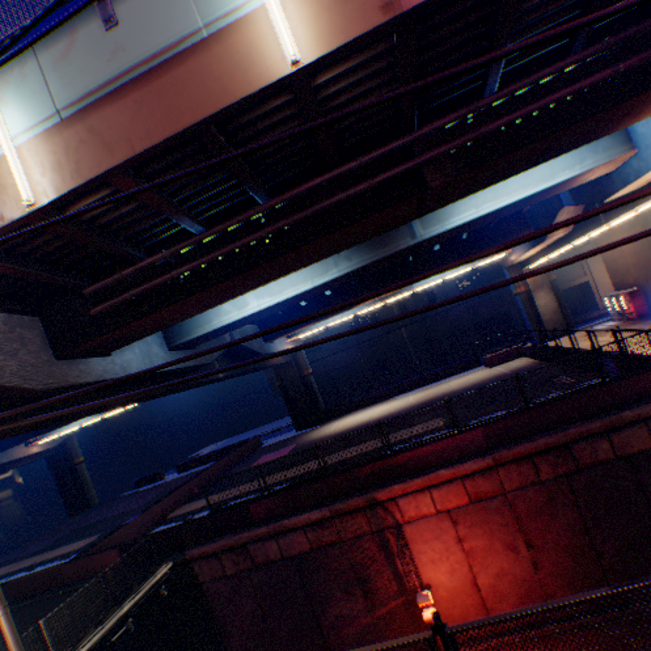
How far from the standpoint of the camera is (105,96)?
7.27 metres

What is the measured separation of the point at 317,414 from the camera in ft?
122

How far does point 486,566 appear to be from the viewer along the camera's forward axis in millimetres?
13786

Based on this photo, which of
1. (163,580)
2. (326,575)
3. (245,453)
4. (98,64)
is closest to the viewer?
(98,64)

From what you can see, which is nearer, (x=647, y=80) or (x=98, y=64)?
(x=98, y=64)

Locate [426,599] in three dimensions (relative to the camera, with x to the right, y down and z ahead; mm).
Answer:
(3077, 8362, 12034)

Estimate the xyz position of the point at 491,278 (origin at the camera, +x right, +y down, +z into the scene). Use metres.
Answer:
(18.11, -4.86, 45.64)

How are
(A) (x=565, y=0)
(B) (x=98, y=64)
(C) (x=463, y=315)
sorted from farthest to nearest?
(C) (x=463, y=315) → (A) (x=565, y=0) → (B) (x=98, y=64)

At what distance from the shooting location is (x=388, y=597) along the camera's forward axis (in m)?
14.4

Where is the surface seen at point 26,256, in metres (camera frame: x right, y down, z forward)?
(-6.50, -1.45, 9.44)

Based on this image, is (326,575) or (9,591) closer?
(326,575)

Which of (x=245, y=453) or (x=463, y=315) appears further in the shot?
(x=463, y=315)

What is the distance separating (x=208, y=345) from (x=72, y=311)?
29.4 feet

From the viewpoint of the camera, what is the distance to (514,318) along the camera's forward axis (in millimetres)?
46654

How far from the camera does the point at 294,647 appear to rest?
591 inches

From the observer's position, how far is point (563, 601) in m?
3.55

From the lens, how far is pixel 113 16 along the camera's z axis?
7186 millimetres

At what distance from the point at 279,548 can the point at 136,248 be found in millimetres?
11642

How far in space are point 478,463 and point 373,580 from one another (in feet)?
19.1

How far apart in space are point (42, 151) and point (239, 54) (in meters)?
3.74

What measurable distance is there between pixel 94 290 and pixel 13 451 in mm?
35191

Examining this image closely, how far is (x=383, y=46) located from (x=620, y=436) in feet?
43.2

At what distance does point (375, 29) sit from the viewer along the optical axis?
6.45 metres
